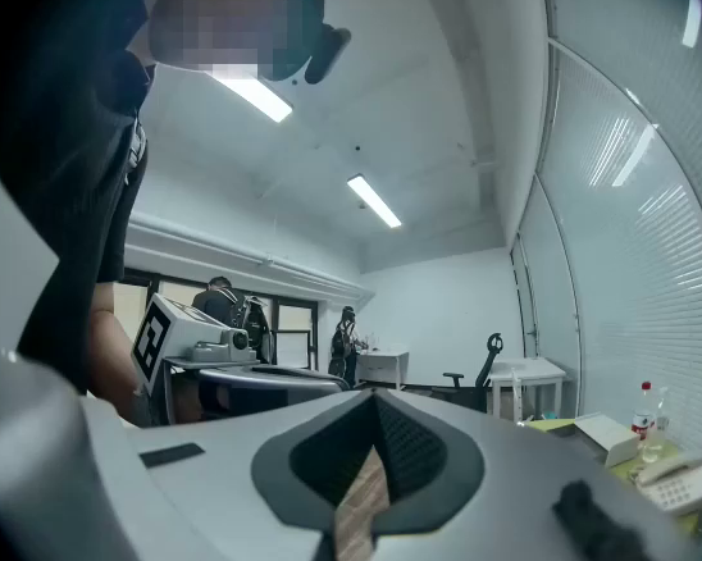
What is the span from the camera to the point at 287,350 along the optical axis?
2237mm

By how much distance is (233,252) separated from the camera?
1959 mm

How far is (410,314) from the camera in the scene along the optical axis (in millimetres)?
3551

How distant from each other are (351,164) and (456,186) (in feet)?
5.78

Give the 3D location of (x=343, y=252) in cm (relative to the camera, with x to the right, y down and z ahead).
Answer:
(-15.0, -57.3, 401.2)

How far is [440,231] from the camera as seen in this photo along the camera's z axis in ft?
11.63

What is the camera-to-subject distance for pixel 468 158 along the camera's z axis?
2.21 meters

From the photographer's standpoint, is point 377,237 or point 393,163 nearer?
point 393,163

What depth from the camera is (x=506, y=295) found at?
2.62 metres

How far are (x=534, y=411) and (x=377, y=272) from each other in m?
3.66

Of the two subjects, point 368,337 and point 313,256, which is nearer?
point 313,256

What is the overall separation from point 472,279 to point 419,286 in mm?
988

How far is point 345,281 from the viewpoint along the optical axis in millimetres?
3364

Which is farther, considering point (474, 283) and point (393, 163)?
point (474, 283)

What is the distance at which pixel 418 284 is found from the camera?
359.1 cm

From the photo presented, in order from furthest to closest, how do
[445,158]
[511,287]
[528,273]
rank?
[511,287]
[445,158]
[528,273]

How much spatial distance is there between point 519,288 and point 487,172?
6.273 feet

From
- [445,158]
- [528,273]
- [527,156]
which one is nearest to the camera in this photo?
[527,156]

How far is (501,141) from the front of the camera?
163.4cm

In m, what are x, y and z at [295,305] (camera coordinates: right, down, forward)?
(-0.984, 0.430, 3.348)

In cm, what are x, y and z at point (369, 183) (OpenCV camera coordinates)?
(19.8, -113.0, 213.5)

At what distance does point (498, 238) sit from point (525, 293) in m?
1.27

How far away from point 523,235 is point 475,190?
121.8cm
